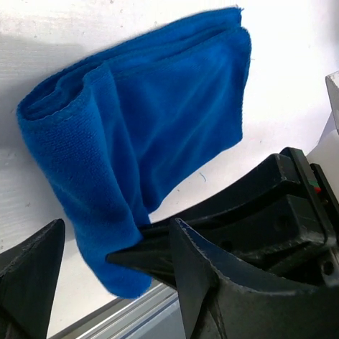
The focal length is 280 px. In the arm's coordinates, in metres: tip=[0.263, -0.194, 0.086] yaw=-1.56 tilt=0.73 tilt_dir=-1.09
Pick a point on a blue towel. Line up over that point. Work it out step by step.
Blue towel: at (143, 108)
Spot straight below the gripper: (99, 205)
Error right in the picture ≈ 0.069 m
Error up in the picture ≈ 0.032 m
Picture right, in the arm's axes = (cos(yaw), sin(yaw)) = (cos(-1.56), sin(-1.56)) = (0.011, -1.000)
Picture up, in the arm's axes = (-sin(yaw), cos(yaw)) = (1.000, 0.011)
Move = error right × picture right + error up × picture up = 0.069 × (0.011, -1.000) + 0.032 × (1.000, 0.011) = (0.033, -0.069) m
New position = tip + move = (0.263, -0.194) + (0.033, -0.069) = (0.296, -0.263) m
Distance to move = √(0.033² + (-0.069)²) = 0.076 m
Lined up already (within 0.02 m)? 0.076 ≥ 0.02, so no
